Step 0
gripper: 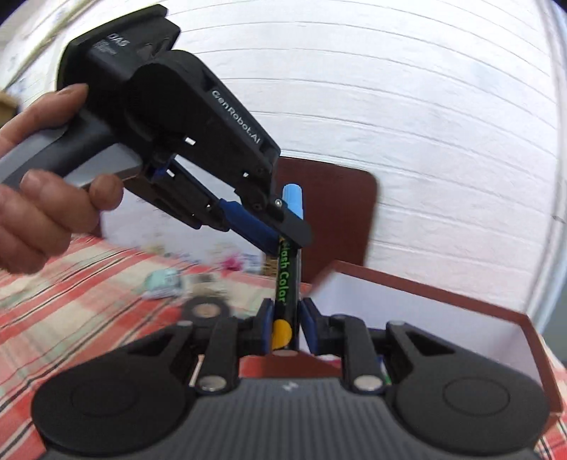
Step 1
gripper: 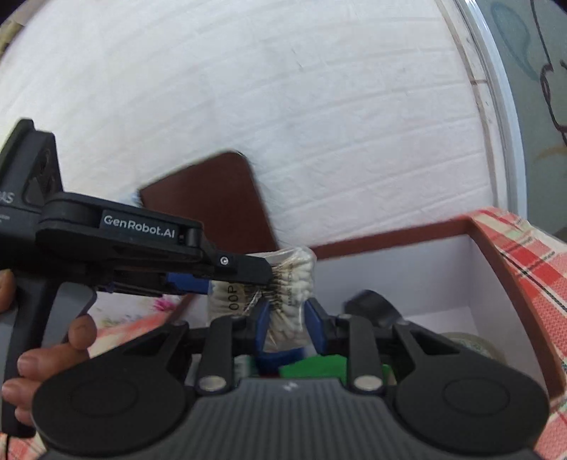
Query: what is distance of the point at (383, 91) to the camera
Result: About 0.386 m
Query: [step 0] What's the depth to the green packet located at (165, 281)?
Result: About 0.392 m
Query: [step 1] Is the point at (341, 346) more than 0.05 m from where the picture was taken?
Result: Yes
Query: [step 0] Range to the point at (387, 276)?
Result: About 0.323 m
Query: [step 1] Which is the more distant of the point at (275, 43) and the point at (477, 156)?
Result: The point at (477, 156)
